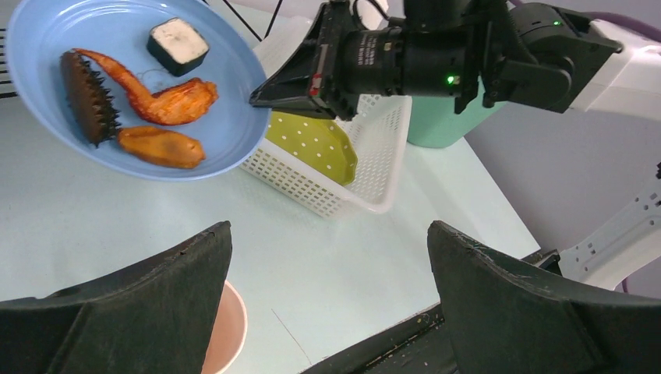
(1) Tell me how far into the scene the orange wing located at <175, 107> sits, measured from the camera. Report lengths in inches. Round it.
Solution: 11 in.
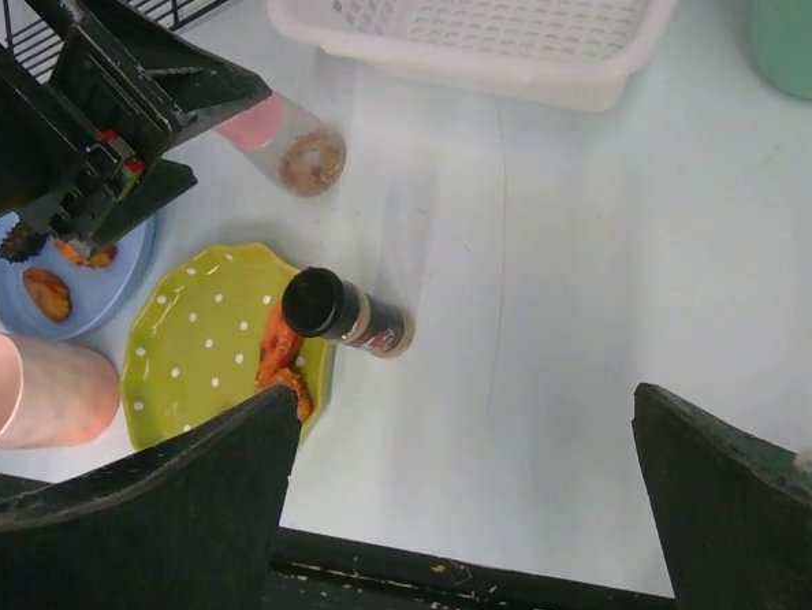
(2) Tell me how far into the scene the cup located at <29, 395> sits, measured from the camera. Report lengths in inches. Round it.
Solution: 17 in.
